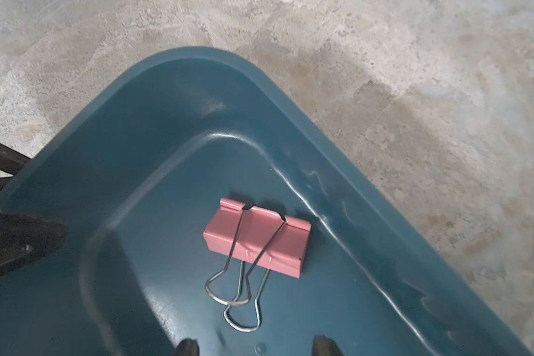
How far forward must the end effector still travel before its fingertips draw even with the pink clip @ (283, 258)? In m, please. Format: JSON Answer: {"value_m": 0.061}
Is the gripper currently to the right of the pink clip, so that it must move left? Format: JSON Answer: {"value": false}
